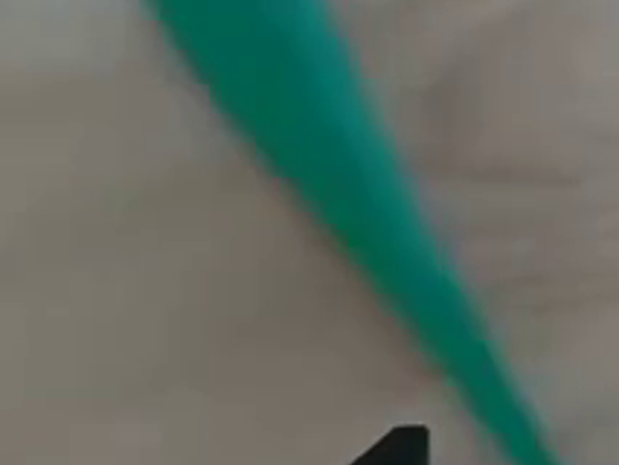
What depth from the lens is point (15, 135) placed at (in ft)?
0.37

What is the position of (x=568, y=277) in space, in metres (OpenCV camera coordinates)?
(0.033, 0.006, 0.116)

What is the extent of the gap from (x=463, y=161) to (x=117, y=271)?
43mm

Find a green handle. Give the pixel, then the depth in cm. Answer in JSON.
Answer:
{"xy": [341, 152], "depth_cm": 11.3}

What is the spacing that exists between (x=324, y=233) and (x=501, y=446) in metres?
0.04

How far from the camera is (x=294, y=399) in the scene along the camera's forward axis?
0.390 feet

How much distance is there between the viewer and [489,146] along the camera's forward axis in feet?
0.37

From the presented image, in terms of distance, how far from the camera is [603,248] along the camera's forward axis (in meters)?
0.12

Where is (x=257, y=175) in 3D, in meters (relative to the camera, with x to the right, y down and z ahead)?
(-0.006, -0.007, 0.114)

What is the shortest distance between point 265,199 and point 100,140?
0.02 m

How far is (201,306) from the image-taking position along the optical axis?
11.7cm

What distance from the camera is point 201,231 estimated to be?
0.377 feet

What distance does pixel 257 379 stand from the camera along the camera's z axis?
0.12m

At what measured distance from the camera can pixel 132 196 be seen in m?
0.11
